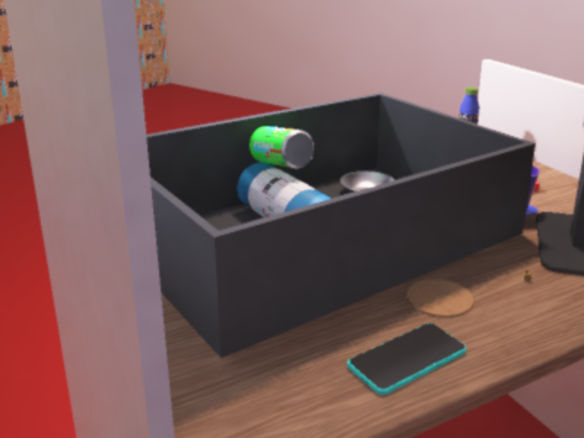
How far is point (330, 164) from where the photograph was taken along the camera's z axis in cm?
132.9

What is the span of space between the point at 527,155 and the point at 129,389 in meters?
0.746

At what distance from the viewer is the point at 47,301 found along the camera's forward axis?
7.605 feet

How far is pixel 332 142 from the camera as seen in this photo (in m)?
1.310

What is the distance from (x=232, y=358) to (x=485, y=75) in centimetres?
114.2

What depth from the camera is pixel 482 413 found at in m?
1.770

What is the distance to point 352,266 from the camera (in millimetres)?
902

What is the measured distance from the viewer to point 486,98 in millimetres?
1655

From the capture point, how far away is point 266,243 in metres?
0.799

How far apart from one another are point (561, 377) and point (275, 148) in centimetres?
103.7

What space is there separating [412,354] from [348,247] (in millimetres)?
166

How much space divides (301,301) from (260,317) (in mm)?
63

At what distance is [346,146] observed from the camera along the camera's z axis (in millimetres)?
1337

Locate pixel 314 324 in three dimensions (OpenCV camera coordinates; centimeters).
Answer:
(3.2, 14.4, 89.1)

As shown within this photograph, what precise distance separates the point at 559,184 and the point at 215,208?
72.5 cm

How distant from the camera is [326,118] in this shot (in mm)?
1279

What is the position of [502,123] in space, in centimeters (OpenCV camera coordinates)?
(54.8, -24.8, 162.2)

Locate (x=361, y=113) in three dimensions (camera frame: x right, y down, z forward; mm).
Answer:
(145, -221, 1326)
